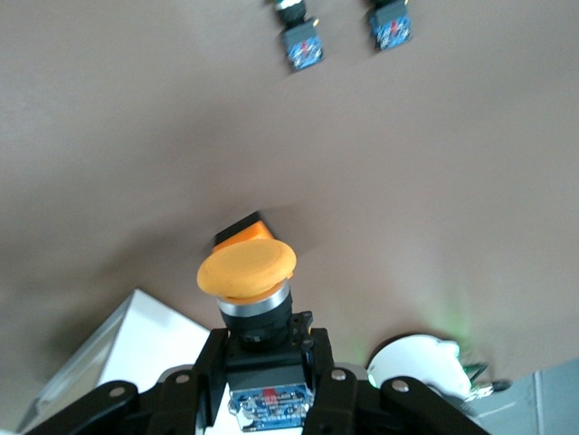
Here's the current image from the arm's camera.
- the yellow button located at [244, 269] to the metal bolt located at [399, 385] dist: 6.6 cm
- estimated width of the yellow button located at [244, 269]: 4.0 cm
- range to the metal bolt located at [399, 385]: 10.7 cm
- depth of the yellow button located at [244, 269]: 13.5 cm
